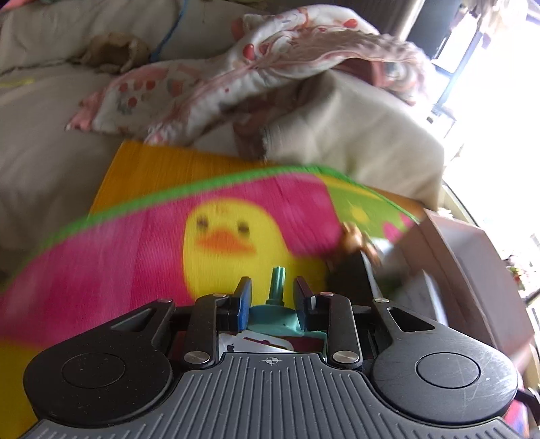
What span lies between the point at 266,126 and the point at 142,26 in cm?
71.7

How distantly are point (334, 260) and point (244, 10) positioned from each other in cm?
82.5

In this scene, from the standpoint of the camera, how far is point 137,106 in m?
0.389

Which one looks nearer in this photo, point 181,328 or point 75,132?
point 181,328

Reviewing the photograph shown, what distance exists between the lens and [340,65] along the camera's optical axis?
0.966 feet

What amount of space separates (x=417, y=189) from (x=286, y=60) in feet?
1.022

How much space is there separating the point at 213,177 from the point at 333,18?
0.329m

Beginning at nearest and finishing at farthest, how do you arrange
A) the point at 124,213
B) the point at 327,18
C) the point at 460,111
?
the point at 124,213, the point at 327,18, the point at 460,111

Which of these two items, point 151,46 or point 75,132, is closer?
point 75,132

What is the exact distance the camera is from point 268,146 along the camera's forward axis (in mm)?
273

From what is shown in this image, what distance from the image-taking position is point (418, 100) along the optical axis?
37.6 cm

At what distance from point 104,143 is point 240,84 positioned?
24.3cm

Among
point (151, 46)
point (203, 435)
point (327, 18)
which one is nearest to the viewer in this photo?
point (203, 435)

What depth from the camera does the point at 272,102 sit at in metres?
0.314

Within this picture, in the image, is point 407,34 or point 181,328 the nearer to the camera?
point 181,328

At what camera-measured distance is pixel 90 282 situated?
5.08 inches

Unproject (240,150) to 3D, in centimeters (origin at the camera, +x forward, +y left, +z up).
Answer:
(31.2, 3.8, 9.3)

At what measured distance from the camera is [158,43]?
0.602 meters

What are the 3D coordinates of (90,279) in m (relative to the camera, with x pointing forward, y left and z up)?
(0.130, 0.116, -0.036)

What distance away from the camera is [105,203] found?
18.2cm

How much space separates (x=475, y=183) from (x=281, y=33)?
240.3 cm

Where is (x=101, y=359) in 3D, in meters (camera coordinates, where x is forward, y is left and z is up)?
(0.050, 0.046, -0.037)

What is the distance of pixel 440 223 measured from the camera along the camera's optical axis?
9.37 inches
